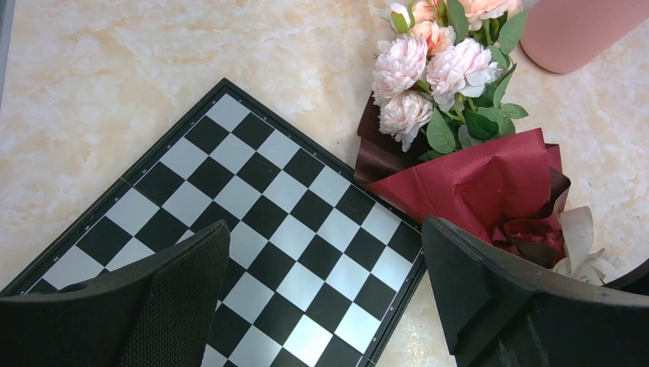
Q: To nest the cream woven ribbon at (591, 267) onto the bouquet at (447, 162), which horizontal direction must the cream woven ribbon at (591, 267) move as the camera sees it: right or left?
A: Left
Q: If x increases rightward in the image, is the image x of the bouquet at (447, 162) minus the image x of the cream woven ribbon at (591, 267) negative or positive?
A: Negative
